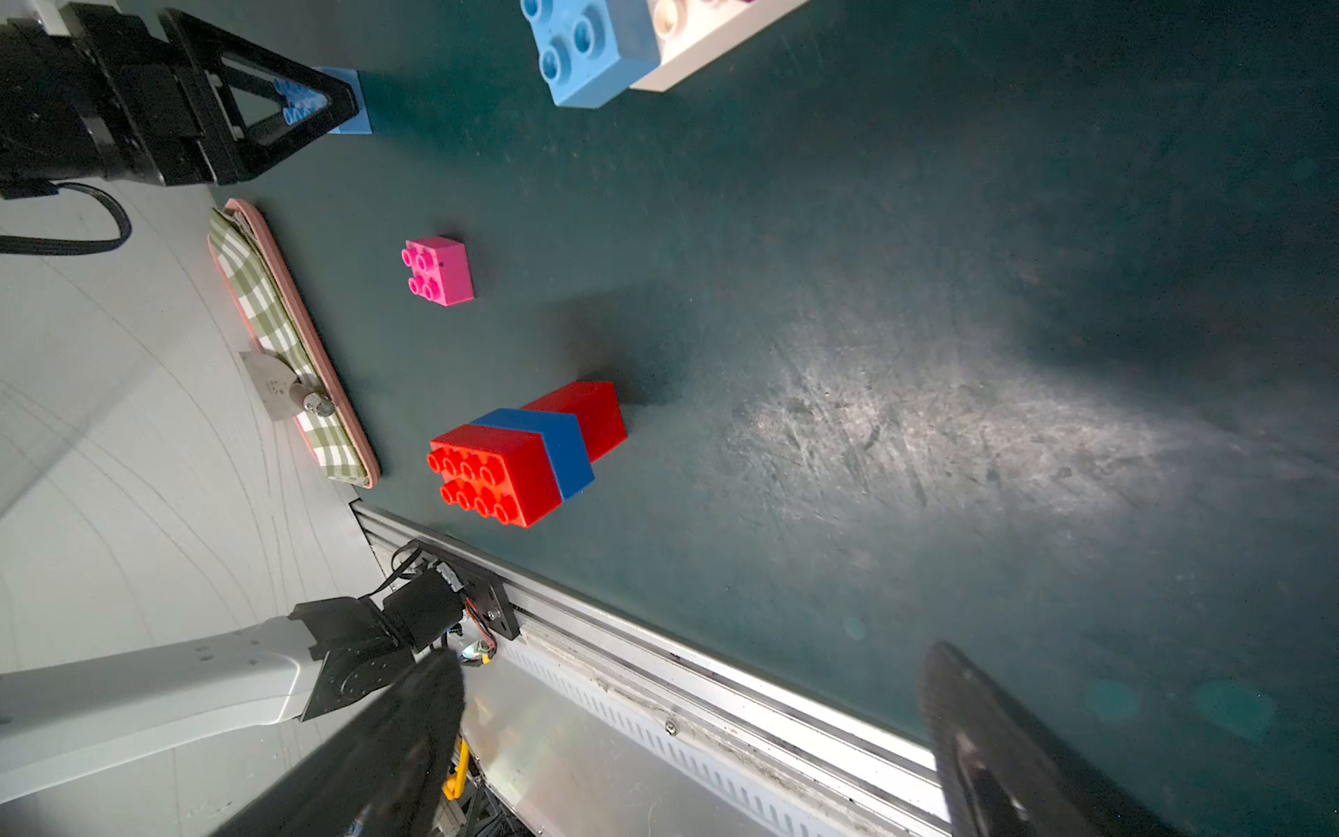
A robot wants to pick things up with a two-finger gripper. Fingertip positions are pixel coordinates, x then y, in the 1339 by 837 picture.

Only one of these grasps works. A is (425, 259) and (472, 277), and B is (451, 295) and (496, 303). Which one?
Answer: A

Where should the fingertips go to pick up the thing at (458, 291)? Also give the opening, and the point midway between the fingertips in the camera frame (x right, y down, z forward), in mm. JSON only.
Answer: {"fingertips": [[443, 216], [468, 319]], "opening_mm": 57, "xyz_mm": [-135, -82, 288]}

